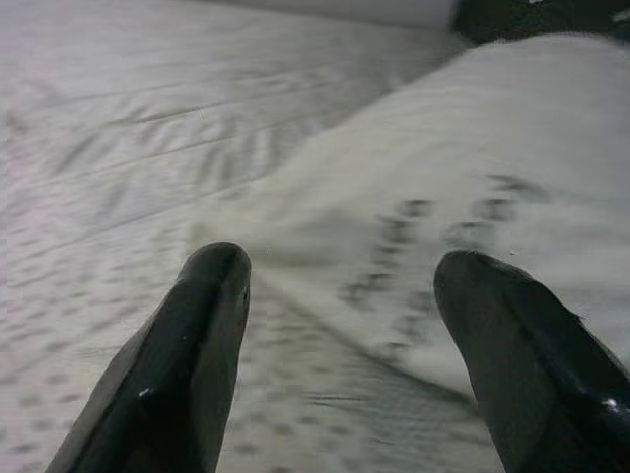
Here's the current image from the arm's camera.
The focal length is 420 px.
What depth would a depth sensor at the camera report for the pillow at (467, 198)? Round it.
It's 11 inches away.
Now determine: pixel (325, 137) or pixel (420, 463), which is farther from the camera?
Farther: pixel (325, 137)
Which object, pixel (430, 404) or pixel (332, 48), has more distance to the camera?
Pixel (332, 48) is farther.
depth of pixel (47, 179)
Round it.
Looks like 17 inches.
distance from camera to pixel (615, 262)? Round it.
About 9 inches.
At what distance from the camera does pixel (209, 214) appear? Round it.
14 inches.
Judging from the image, how far is pixel (332, 48) from the pillow at (467, 198)? Round it.
34 inches
